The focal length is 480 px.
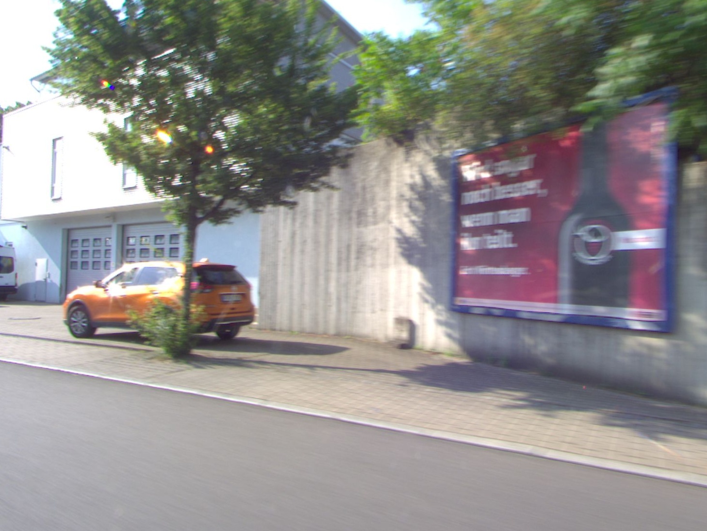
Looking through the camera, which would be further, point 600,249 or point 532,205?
point 532,205

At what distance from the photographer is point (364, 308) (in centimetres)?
1098

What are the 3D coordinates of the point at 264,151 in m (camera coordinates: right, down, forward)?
(-1.41, -1.76, 7.83)

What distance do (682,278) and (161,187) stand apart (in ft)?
25.8

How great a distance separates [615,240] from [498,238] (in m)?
1.94

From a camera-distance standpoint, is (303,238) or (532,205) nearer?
(532,205)

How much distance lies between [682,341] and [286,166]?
6.03m

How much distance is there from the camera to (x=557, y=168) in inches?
259

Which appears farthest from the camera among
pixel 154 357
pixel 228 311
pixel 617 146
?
pixel 228 311

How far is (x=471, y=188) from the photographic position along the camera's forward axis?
316 inches

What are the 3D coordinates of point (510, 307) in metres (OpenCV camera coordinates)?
(2.44, 0.63, 7.20)

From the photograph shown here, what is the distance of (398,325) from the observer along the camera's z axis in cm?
967

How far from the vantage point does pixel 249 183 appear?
8553 mm

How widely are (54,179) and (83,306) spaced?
14.9m

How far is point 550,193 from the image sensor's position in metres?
6.67

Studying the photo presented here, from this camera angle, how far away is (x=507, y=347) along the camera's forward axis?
7325 millimetres

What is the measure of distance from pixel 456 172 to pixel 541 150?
69.3 inches

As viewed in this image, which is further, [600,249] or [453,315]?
[453,315]

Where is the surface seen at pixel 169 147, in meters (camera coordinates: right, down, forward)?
(-3.37, -2.09, 9.16)

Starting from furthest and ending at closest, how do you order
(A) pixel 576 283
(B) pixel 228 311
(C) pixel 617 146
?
(B) pixel 228 311 → (A) pixel 576 283 → (C) pixel 617 146

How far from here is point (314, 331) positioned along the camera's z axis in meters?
11.9

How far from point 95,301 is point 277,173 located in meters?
5.47

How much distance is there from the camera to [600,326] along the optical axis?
5.87 meters
